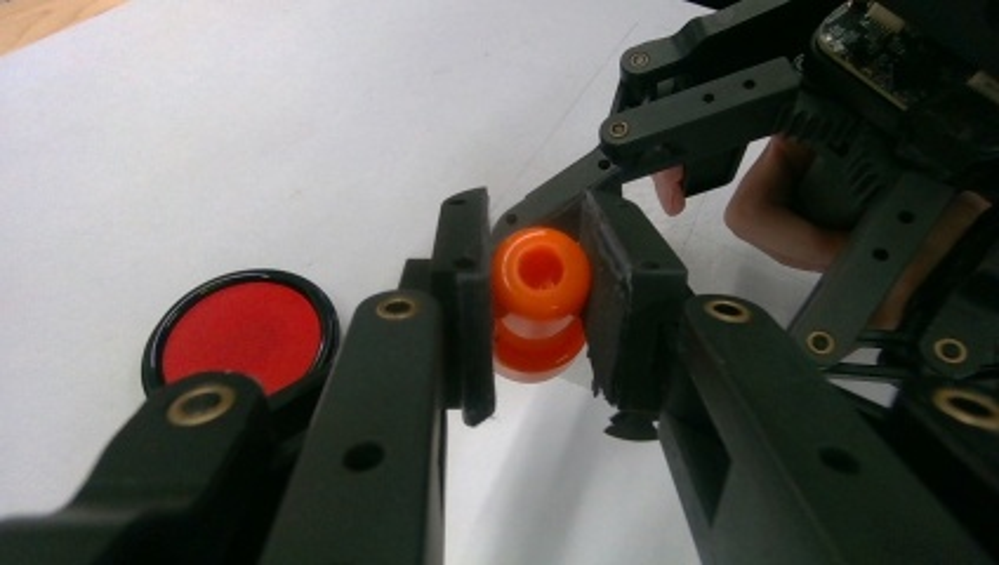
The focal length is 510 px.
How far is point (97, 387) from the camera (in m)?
0.186
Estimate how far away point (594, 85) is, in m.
0.328
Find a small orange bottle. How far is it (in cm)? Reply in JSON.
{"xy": [538, 260], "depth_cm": 10.6}
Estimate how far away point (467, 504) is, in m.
0.174
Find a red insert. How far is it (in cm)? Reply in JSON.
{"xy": [248, 333], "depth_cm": 19.1}
